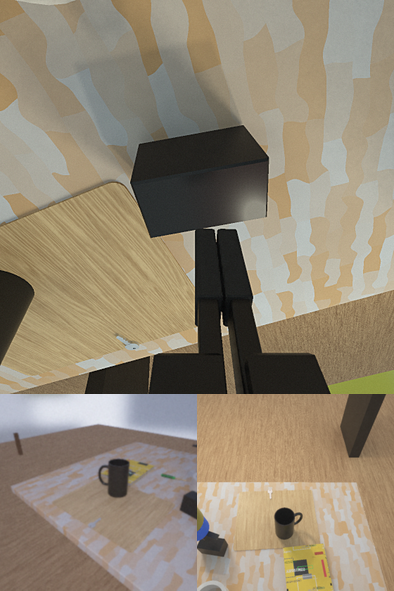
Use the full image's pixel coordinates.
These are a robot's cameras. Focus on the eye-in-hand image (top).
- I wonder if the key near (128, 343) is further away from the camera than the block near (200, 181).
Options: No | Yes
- Yes
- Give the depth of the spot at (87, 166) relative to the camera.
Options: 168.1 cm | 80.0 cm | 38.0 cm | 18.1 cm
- 18.1 cm
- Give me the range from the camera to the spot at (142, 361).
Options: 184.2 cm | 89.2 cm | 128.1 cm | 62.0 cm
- 184.2 cm
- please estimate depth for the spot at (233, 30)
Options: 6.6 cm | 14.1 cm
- 14.1 cm
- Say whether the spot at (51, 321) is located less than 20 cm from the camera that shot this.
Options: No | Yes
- No
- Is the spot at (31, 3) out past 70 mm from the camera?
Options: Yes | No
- Yes
